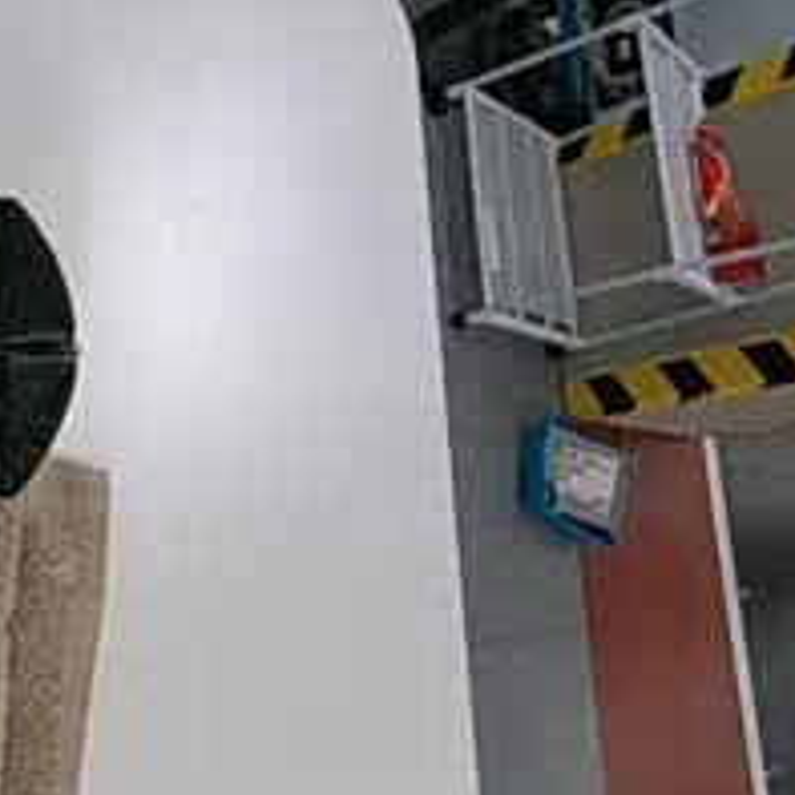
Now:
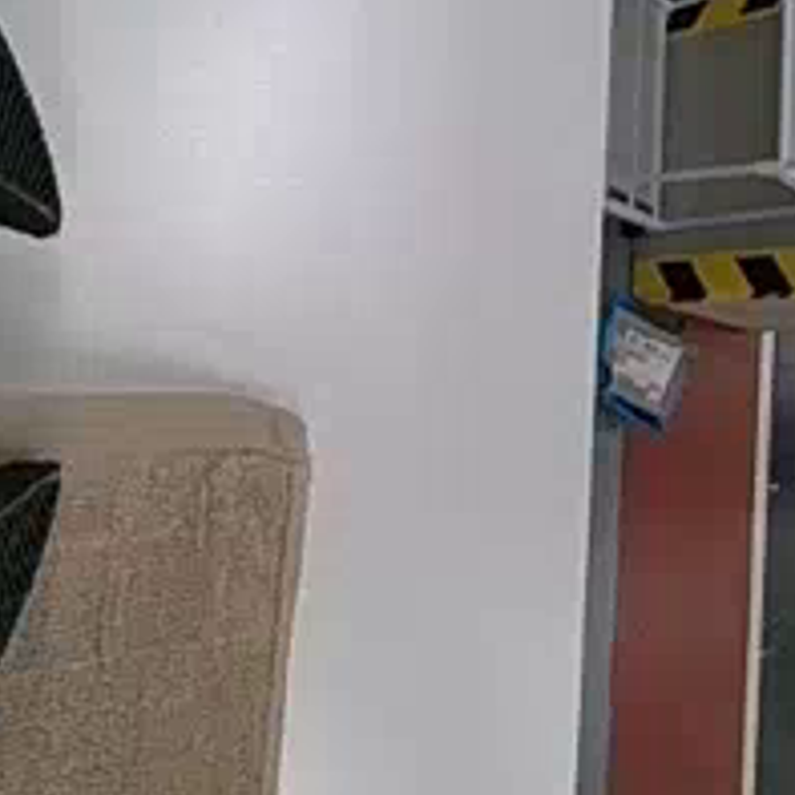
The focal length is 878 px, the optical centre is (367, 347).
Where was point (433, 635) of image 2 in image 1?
[281, 692]
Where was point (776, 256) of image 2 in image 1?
[694, 357]
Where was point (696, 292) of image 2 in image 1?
[625, 403]
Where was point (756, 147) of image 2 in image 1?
[651, 254]
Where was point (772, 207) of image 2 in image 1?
[679, 311]
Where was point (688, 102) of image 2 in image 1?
[587, 226]
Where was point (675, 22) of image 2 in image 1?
[565, 156]
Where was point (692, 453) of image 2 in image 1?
[654, 568]
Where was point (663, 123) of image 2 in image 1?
[568, 248]
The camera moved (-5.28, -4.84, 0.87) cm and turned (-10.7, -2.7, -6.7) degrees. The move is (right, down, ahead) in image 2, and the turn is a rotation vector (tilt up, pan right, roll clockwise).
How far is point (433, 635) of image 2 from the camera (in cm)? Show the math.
In image 1: (281, 692)
Lens distortion: small
With the camera's turn undone = (281, 692) rotated by (10.7, 2.7, 6.7) degrees = (298, 504)
Shift in x = 298 - 433 = -135 px
Pixels from centre = 298 - 367 = -69 px
Depth = (focal length × move right - pixels from centre × move ahead) / shift = (878 × (-5.28) - (-69) × 0.87) / (-135) = (-4635.84 - (-60.03)) / (-135) = -4575.81 / (-135) = 33.9 cm
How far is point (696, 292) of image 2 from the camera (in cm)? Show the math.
In image 1: (625, 403)
Lens distortion: small
With the camera's turn undone = (625, 403) rotated by (10.7, 2.7, 6.7) degrees = (672, 271)
Shift in x = 672 - 696 = -24 px
Pixels from centre = 672 - 367 = 305 px
Depth = (focal length × move right - pixels from centre × move ahead) / shift = (878 × (-5.28) - 305 × 0.87) / (-24) = (-4635.84 - 265.35) / (-24) = -4901.19 / (-24) = 204.2 cm
